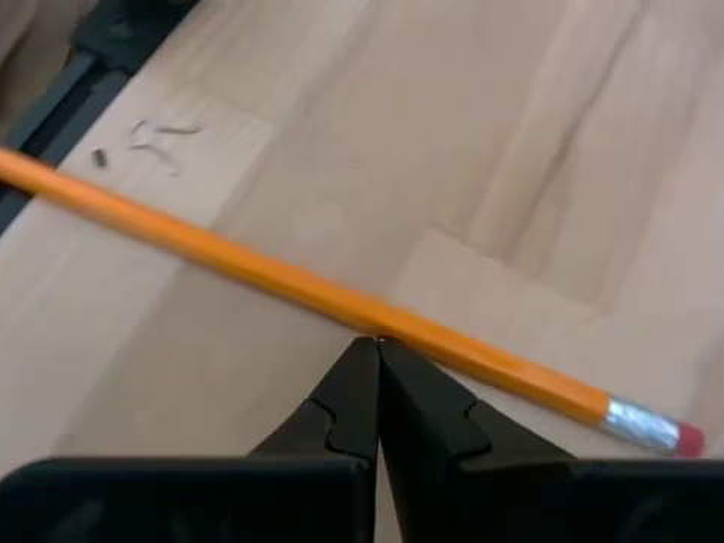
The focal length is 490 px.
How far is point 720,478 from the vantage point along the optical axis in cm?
3.6

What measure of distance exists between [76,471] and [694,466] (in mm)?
44

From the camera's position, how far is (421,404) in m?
0.072

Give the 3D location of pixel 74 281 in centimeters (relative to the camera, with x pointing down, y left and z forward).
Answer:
(0.3, 7.7, 12.5)

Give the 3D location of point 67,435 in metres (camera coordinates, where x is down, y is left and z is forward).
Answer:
(0.040, 0.072, 0.114)

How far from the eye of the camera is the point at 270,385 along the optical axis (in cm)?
12.1

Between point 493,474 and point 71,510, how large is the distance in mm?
36

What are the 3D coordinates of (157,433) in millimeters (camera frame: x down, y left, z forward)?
(40, 50, 115)

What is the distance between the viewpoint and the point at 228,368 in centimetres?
12.1

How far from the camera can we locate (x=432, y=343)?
118 mm

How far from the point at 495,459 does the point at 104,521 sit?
1.64 inches

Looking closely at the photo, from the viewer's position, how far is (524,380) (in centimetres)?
11.6

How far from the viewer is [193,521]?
3.4 cm

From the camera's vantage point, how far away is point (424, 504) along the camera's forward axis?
0.070 m

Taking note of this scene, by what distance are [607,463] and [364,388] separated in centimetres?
4.6

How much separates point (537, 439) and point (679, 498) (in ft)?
0.091

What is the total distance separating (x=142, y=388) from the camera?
0.119 m

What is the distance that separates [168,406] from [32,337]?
0.136 feet

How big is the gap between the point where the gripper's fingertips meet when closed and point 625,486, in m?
0.076
